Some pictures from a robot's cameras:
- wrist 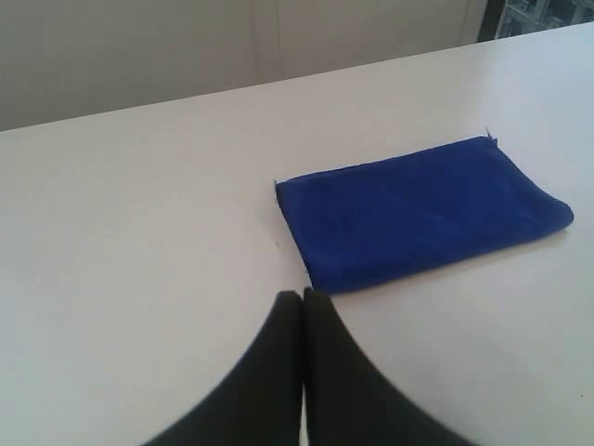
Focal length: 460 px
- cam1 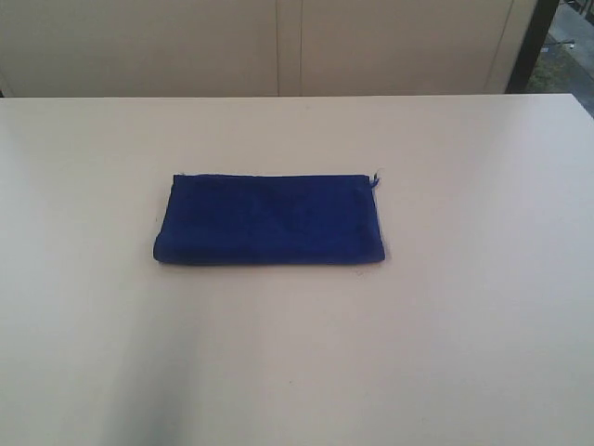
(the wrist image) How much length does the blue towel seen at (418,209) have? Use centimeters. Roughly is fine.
28cm

